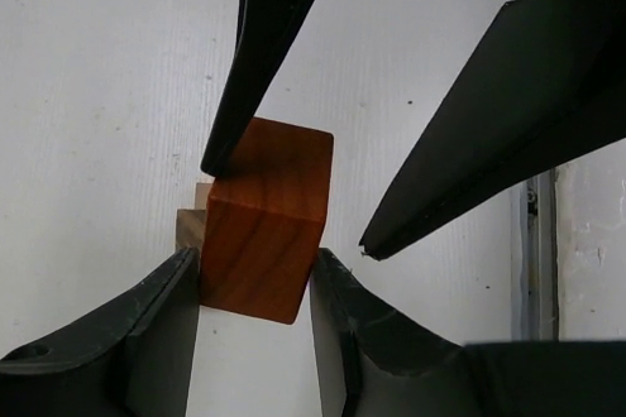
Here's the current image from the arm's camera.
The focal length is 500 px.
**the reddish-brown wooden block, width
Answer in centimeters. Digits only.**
2.9

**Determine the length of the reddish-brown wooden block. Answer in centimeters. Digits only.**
5.8

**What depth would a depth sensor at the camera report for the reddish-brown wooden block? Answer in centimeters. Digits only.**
12.3

